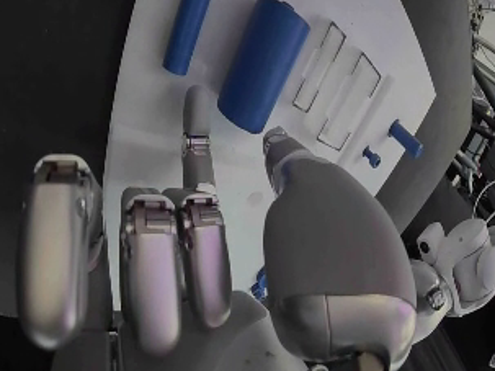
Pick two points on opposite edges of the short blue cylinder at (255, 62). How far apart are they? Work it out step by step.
True size: about 2.9 cm
Opposite edges: (237, 54), (287, 76)
Apparent size = sqrt((287 - 237)^2 + (76 - 54)^2) = 55 px
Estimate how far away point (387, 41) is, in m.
0.165
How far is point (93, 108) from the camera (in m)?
0.121
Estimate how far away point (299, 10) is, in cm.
12.8
